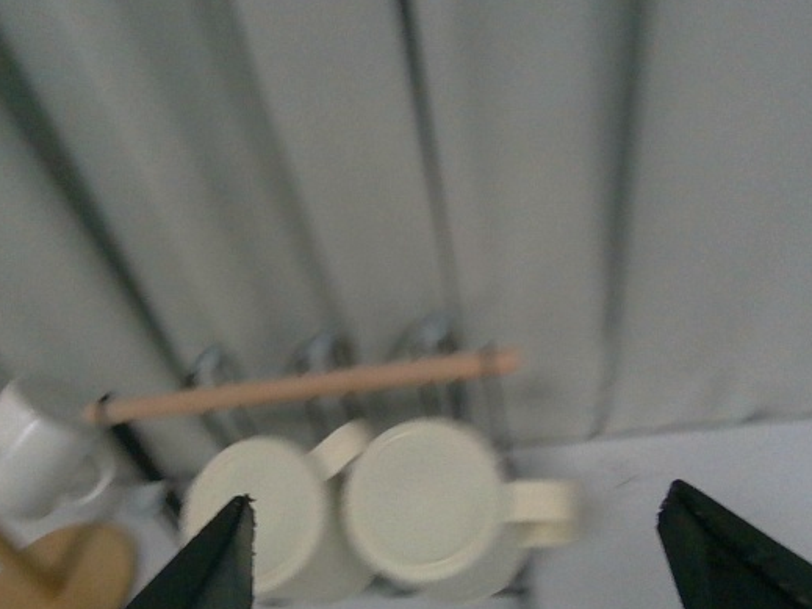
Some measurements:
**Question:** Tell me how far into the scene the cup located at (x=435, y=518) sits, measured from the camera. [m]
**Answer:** roughly 0.285 metres

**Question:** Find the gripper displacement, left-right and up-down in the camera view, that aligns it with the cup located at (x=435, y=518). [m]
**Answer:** right 0.017 metres, down 0.135 metres

